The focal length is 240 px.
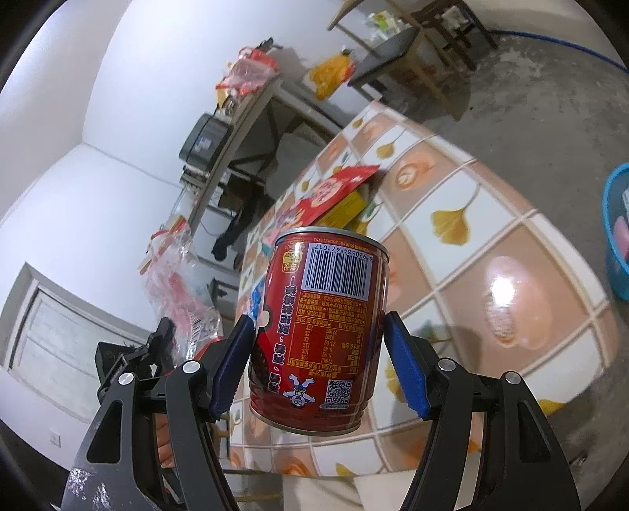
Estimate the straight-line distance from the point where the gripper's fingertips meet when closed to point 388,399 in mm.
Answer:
126

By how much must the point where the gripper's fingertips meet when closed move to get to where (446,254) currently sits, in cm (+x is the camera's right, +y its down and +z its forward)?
(11.6, -4.1, 7.2)

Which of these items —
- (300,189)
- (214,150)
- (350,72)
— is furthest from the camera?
(350,72)

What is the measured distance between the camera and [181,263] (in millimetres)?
224

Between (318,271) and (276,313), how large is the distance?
0.078 ft

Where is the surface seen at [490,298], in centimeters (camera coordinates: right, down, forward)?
(13.1, 3.1, 15.0)

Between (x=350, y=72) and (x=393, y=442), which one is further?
(x=350, y=72)

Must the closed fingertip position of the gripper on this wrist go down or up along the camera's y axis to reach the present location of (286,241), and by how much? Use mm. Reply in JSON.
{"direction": "up", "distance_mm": 44}

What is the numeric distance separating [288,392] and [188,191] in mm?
1514

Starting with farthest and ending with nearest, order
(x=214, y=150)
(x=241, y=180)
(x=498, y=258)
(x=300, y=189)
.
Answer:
1. (x=241, y=180)
2. (x=214, y=150)
3. (x=300, y=189)
4. (x=498, y=258)

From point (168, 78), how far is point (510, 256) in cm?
273.5

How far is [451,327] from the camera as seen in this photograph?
0.170 meters

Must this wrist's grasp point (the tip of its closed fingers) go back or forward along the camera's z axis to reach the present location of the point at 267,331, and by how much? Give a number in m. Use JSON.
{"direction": "back", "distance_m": 0.034}

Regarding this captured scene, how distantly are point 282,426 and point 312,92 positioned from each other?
88.18 inches

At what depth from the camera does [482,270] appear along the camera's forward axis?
0.164 m

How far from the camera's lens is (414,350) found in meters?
0.082

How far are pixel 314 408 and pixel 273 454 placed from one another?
31.1cm

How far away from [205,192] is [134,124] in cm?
196.1

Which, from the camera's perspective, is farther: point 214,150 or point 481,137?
point 214,150

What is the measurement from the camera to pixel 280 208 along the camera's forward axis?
2.242ft

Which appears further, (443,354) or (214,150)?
(214,150)

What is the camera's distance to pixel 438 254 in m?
0.209

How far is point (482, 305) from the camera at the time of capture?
15.4cm

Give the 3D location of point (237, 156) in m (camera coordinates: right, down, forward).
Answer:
(-0.739, -0.919, 1.942)

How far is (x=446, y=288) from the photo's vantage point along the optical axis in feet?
0.618

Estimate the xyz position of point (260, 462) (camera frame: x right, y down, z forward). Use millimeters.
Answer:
(-98, 335, 283)

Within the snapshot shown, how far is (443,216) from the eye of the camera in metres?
0.218
